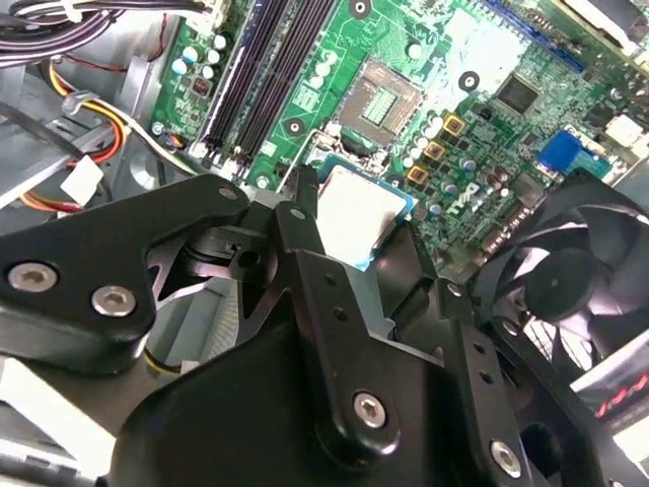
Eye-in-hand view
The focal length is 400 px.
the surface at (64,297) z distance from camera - 2.4 in
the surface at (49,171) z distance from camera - 7.0 in
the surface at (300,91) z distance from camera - 9.4 in
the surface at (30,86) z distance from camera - 8.8 in
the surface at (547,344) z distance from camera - 7.3 in
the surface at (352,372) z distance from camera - 2.7 in
